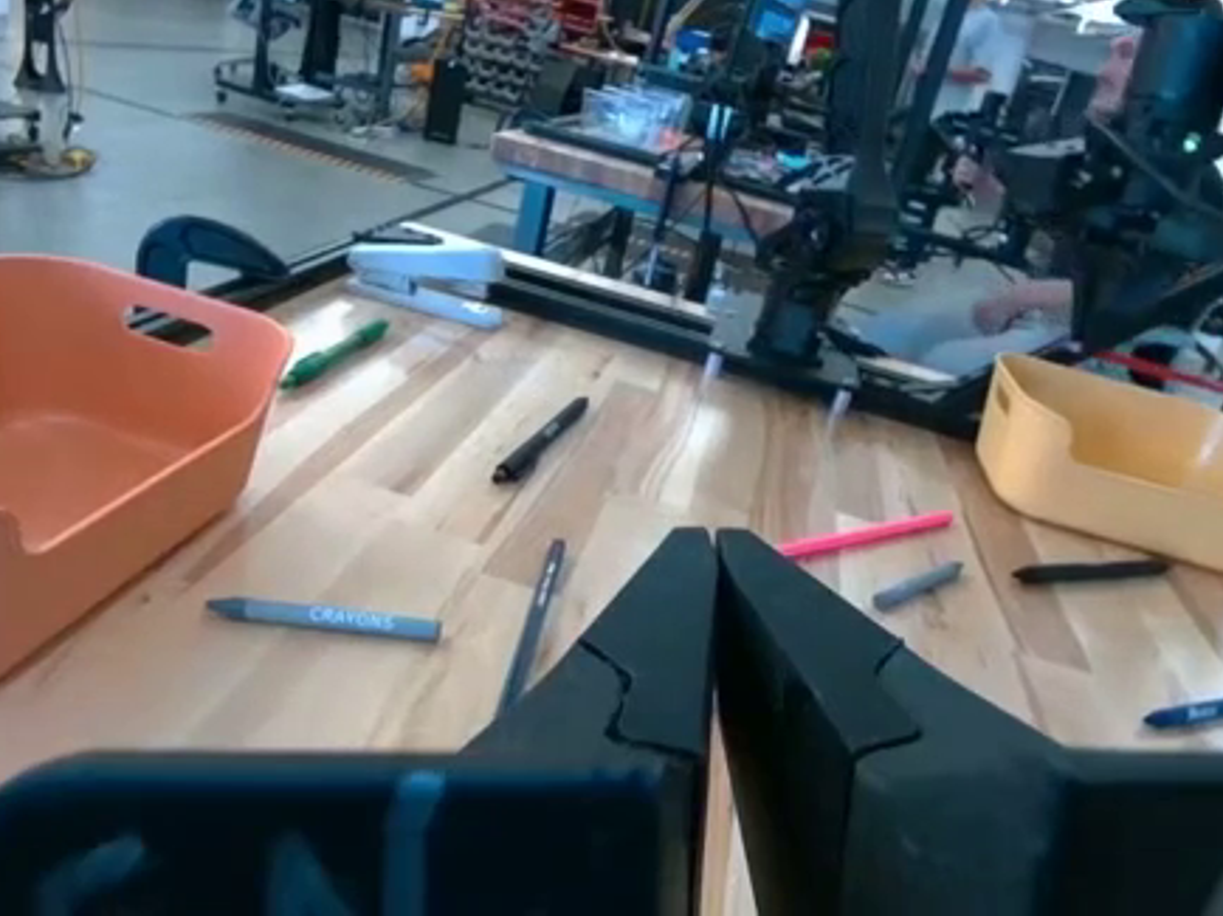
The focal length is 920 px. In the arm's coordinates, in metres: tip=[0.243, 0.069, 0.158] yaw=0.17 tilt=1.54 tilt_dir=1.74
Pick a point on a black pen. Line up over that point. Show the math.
Black pen: at (519, 460)
Spot straight below the gripper: below the picture
Offset right in the picture ~ -0.045 m
Offset up in the picture ~ 0.371 m
Picture right, in the arm's axes = (cos(yaw), sin(yaw)) = (cos(0.17), sin(0.17)) = (0.986, 0.169)
Picture up, in the arm's axes = (-sin(yaw), cos(yaw)) = (-0.169, 0.986)
Move = offset right * picture right + offset up * picture up = -0.045 * (0.986, 0.169) + 0.371 * (-0.169, 0.986) = (-0.107, 0.358) m
Target = tip + move = (0.243, 0.069) + (-0.107, 0.358) = (0.136, 0.427) m
Distance to move = sqrt((-0.107)**2 + 0.358**2) = 0.374 m
Lined up before the move (within 0.02 m)? 0.374 >= 0.02, so no
